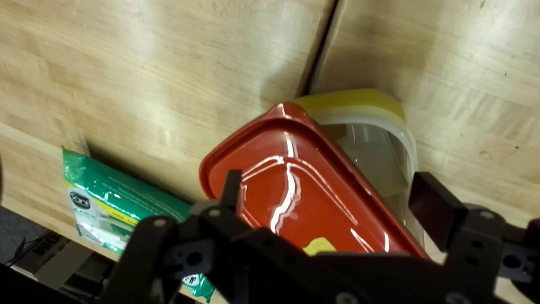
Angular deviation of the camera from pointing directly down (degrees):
39
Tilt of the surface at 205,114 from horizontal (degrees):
0
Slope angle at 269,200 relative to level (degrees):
4
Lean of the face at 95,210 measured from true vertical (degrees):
85
